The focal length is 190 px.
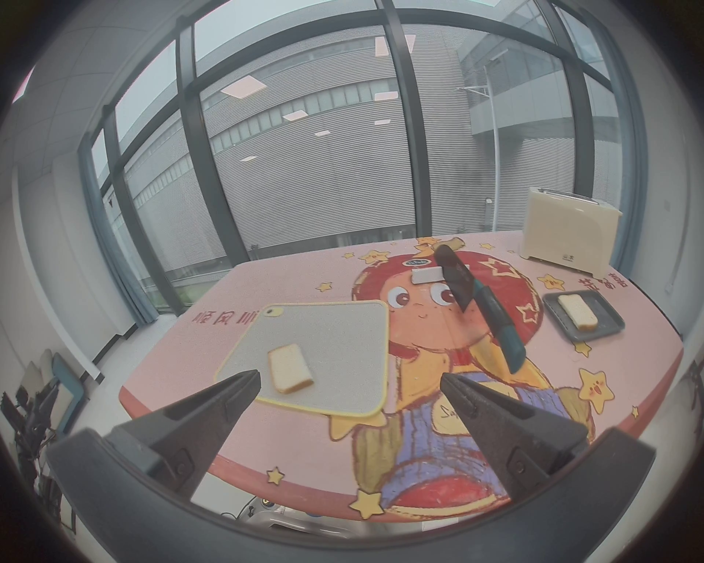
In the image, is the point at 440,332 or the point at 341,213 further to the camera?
the point at 341,213

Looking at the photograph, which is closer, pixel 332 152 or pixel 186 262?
pixel 332 152

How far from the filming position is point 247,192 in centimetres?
127.6

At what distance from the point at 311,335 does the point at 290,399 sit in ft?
0.36

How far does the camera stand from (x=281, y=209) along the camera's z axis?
4.378 ft

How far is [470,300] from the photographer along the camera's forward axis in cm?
25.5

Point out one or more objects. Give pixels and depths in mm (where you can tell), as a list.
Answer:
- knife (480,297): 218 mm
- cream toaster (568,229)
- small grey plate (603,323)

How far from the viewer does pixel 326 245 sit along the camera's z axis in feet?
4.74

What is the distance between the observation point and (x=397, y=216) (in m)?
1.28

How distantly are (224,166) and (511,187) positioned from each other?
2.13 meters

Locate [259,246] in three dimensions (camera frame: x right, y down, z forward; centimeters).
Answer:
(-78.2, -30.3, 151.7)

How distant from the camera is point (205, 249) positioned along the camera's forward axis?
1557 millimetres

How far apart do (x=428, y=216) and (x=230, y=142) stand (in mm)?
1505

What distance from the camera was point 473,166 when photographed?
989mm

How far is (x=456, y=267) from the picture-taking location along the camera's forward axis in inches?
11.70

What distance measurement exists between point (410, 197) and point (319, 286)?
1.06m

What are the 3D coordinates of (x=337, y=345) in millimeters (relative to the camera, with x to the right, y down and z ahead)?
(-21, 93, 273)

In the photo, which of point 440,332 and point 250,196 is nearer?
point 440,332
